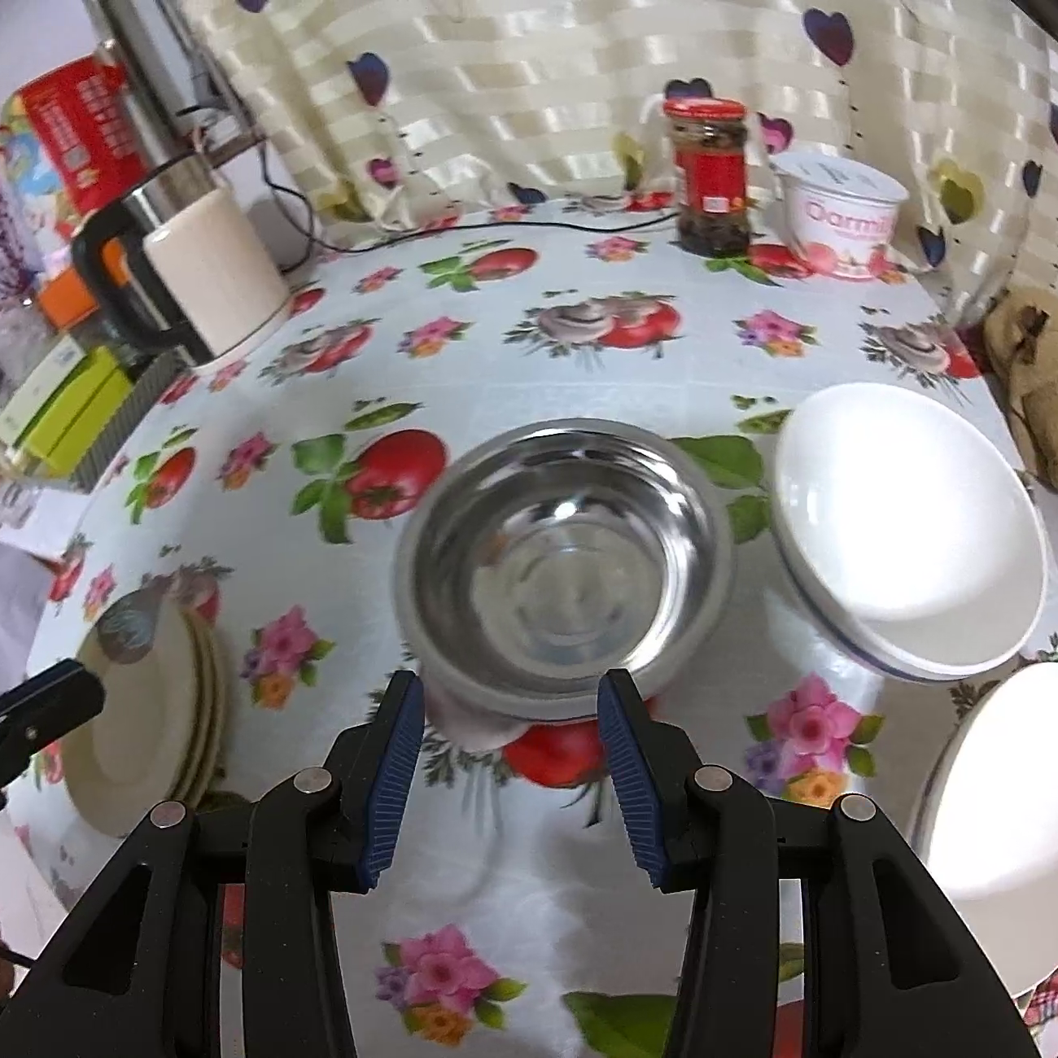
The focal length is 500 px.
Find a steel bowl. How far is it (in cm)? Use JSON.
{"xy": [565, 562], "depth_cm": 22.1}
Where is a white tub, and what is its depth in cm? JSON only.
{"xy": [845, 216], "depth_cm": 23.8}
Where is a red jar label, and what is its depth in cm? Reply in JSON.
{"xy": [713, 176], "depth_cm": 26.9}
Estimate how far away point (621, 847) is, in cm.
15.5
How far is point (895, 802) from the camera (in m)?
0.128
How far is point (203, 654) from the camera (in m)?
0.221
